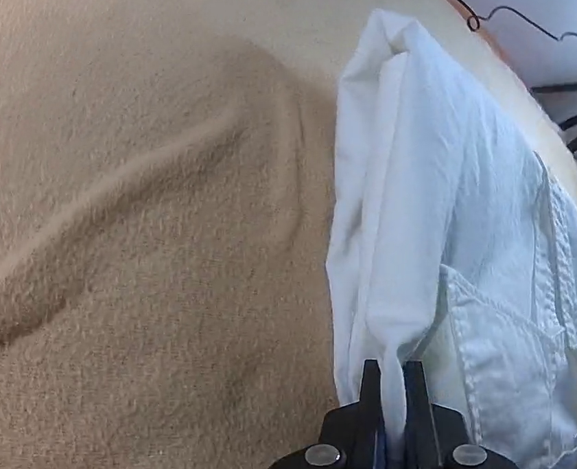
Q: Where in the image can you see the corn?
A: Not in this picture
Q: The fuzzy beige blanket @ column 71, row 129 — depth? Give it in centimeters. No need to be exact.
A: 10 cm
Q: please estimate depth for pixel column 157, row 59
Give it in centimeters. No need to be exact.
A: 12 cm
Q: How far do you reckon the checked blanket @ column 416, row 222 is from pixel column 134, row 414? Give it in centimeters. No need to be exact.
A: No checked blanket in this image
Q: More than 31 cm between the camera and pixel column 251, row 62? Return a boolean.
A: False
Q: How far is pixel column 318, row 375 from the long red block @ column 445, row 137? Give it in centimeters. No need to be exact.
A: Can't see any long red block
